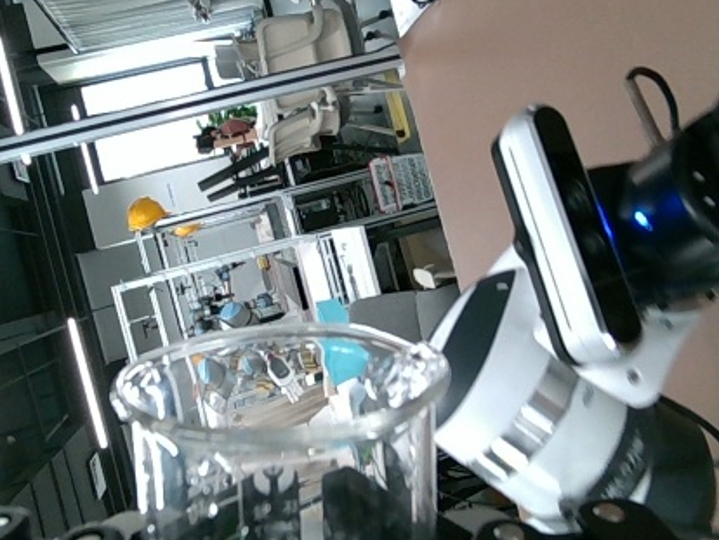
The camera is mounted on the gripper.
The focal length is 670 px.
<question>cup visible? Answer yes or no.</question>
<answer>yes</answer>
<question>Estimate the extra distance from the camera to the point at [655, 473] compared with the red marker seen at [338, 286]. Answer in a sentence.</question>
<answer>There isn't a red marker in this view.</answer>
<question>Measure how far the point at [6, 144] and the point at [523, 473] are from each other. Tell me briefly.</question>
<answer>Estimated: 1.233m.</answer>
